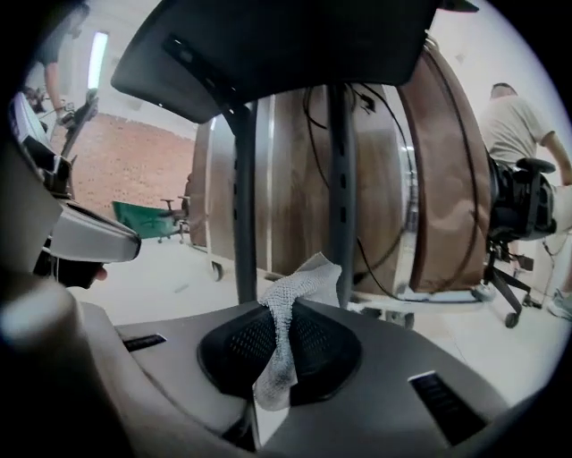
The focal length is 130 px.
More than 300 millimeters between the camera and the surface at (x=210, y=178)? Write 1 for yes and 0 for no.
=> 1
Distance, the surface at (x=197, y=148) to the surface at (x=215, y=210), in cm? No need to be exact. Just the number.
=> 54
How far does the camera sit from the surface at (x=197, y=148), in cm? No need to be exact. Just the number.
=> 73
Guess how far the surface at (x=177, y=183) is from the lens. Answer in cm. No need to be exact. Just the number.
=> 313
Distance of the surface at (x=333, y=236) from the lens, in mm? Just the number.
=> 206
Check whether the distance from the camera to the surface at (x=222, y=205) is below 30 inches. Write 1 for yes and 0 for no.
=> 1
